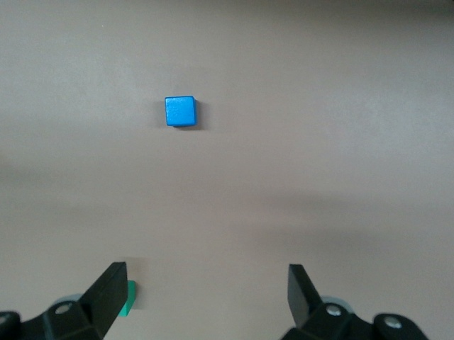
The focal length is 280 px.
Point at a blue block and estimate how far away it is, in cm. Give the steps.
Position in the image: (180, 108)
Edges: (180, 96), (181, 126)
Size in pixels = sqrt((181 - 180)**2 + (126 - 96)**2) = 30 px
Real size ~ 5.1 cm
Distance = focal length * real size / size in pixels = 280 * 5.1 / 30 = 47.6 cm
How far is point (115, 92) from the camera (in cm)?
51.8
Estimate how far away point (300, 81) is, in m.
0.525
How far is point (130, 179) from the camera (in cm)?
54.5
